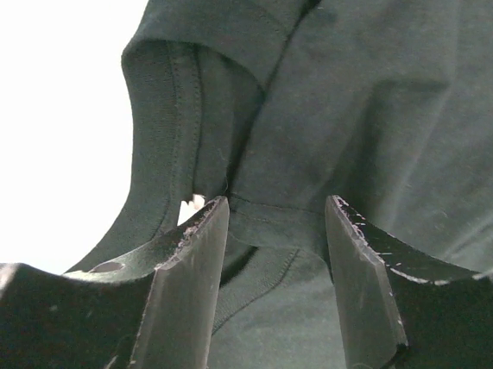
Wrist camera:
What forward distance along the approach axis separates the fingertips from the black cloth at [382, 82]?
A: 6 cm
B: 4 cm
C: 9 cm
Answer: B
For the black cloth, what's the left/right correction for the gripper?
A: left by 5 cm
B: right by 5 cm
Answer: B
